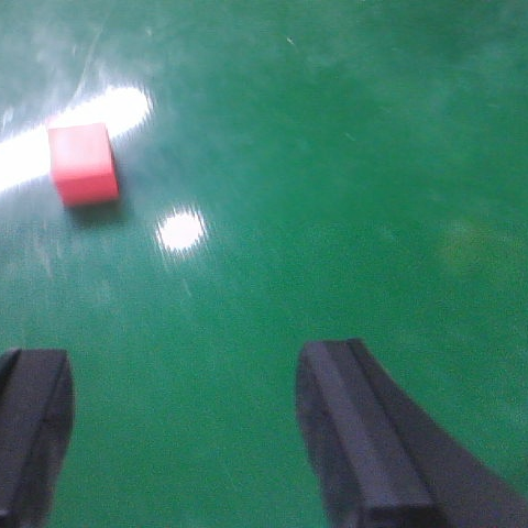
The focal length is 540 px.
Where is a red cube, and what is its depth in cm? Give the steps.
Position in the image: (83, 165)
Endpoints: (76, 125), (89, 205)
Apparent size = √((89 - 76)² + (205 - 125)²) = 81 px
True size ≈ 5.1 cm
Depth = focal length · true size / apparent size = 540 · 5.1 / 81 = 34.0 cm
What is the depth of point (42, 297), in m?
0.322
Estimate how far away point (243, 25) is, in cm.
39.5
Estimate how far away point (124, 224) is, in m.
0.339
